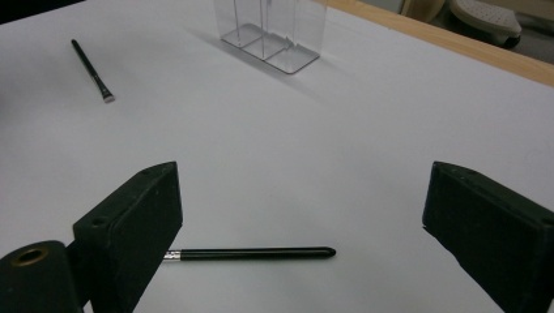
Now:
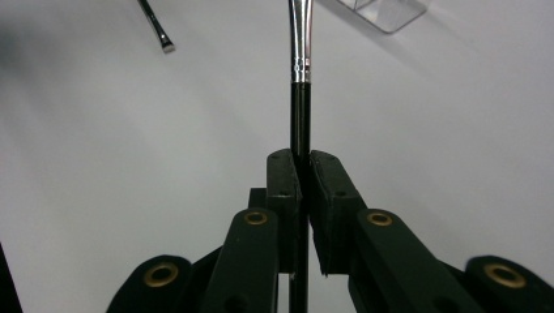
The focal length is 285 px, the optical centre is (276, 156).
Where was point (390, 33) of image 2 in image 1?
[291, 73]
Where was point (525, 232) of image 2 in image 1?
[400, 203]
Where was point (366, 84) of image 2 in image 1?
[274, 111]
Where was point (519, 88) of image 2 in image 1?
[390, 103]
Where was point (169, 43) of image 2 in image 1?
[109, 95]
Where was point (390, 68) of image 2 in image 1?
[292, 98]
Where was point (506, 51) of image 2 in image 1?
[379, 80]
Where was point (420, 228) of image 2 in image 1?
[318, 211]
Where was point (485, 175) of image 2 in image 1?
[368, 166]
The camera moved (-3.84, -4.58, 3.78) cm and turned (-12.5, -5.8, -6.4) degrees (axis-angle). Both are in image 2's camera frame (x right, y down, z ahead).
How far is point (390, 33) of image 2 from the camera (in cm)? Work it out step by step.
In image 1: (291, 73)
Lens distortion: small
With the camera's turn undone = (291, 73) rotated by (12.5, 5.8, 6.4) degrees = (337, 2)
Disparity in x = 337 - 390 = -53 px
Pixels from centre = 337 - 276 = 61 px
Depth = (focal length · move right - pixels from centre · move ahead) / disparity = (285 · (-3.84) - 61 · 3.78) / (-53) = (-1094.4 - 230.58) / (-53) = -1324.98 / (-53) = 25.0 cm
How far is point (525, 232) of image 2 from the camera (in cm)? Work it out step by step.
In image 1: (400, 203)
Lens distortion: small
With the camera's turn undone = (400, 203) rotated by (12.5, 5.8, 6.4) degrees = (431, 157)
Disparity in x = 431 - 525 = -94 px
Pixels from centre = 431 - 276 = 155 px
Depth = (focal length · move right - pixels from centre · move ahead) / disparity = (285 · (-3.84) - 155 · 3.78) / (-94) = (-1094.4 - 585.9) / (-94) = -1680.3 / (-94) = 17.9 cm
